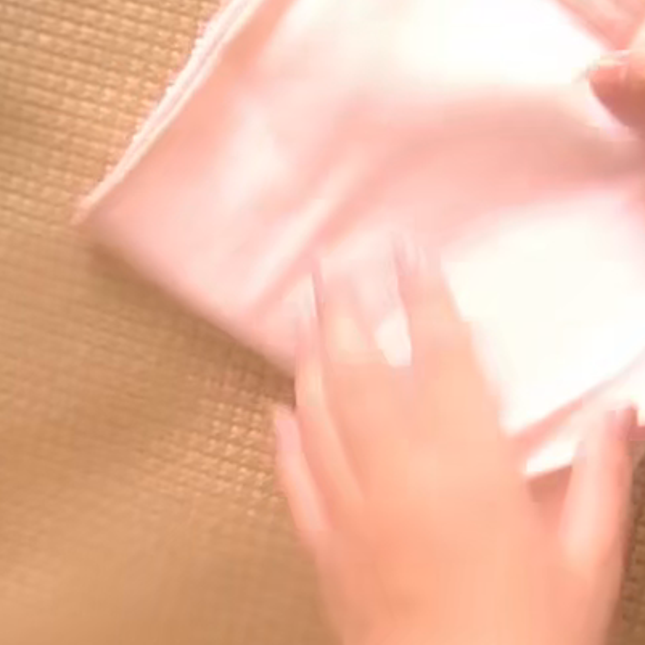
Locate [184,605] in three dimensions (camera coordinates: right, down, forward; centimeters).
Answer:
(-4.8, 10.0, 41.2)

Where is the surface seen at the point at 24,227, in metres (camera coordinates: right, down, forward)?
(-0.106, -0.034, 0.409)

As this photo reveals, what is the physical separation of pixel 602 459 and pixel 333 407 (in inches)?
3.21

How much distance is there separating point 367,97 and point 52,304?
13.9 centimetres

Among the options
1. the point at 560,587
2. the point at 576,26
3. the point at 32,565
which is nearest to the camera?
the point at 560,587

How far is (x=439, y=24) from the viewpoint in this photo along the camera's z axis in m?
0.35

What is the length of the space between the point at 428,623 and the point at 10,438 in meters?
0.19

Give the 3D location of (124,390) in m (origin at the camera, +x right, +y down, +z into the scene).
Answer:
(-0.070, 0.023, 0.408)

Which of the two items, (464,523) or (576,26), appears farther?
(576,26)

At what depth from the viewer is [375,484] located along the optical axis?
322 mm

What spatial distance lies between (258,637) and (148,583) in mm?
44

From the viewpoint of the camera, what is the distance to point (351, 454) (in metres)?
0.33

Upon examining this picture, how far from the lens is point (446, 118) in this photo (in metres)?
0.35

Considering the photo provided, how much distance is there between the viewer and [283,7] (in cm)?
35.7

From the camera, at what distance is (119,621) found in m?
0.42

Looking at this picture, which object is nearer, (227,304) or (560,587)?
(560,587)

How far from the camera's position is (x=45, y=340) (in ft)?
1.35

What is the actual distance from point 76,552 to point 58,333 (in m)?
0.08

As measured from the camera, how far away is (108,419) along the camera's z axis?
411 mm

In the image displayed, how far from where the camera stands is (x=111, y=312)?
40.5cm

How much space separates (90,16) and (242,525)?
0.19 meters

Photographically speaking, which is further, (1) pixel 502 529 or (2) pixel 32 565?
(2) pixel 32 565

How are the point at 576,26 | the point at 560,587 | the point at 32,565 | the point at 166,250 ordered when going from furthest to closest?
the point at 32,565
the point at 166,250
the point at 576,26
the point at 560,587
